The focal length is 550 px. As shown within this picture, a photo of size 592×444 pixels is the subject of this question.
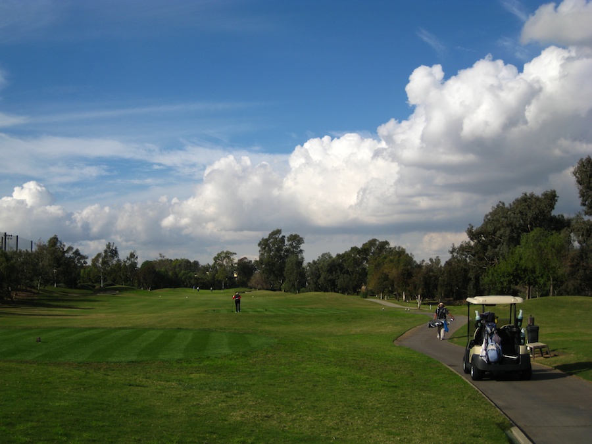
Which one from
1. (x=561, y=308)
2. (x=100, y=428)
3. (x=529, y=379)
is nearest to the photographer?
(x=100, y=428)

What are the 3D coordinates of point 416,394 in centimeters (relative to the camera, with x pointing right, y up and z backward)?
(350, -502, -1595)

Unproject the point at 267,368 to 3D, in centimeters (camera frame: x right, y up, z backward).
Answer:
(-105, -539, -2009)

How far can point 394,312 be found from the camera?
5650 cm

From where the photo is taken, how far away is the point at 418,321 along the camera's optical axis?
1791 inches

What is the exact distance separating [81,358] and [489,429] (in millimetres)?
15506

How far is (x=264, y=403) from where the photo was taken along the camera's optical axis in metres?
14.2

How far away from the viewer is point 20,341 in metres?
24.7

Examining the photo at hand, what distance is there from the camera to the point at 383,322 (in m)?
44.9

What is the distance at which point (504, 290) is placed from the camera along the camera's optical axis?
7981 centimetres

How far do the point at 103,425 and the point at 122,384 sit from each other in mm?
5309

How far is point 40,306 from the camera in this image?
73.4 m

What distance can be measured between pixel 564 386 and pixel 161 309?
57.3 m

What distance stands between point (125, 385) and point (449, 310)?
5029 centimetres

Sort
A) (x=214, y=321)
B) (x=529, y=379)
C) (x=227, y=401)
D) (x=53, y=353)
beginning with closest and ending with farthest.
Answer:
(x=227, y=401)
(x=529, y=379)
(x=53, y=353)
(x=214, y=321)

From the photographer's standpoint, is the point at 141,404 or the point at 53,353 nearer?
the point at 141,404

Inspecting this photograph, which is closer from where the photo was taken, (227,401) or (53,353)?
(227,401)

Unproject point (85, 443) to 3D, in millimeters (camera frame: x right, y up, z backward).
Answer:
(-3429, -3605, -8898)

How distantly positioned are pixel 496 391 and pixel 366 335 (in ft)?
67.3

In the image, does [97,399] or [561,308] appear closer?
[97,399]

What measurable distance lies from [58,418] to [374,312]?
46990 mm

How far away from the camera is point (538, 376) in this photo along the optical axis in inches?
740

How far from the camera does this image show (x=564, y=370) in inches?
776
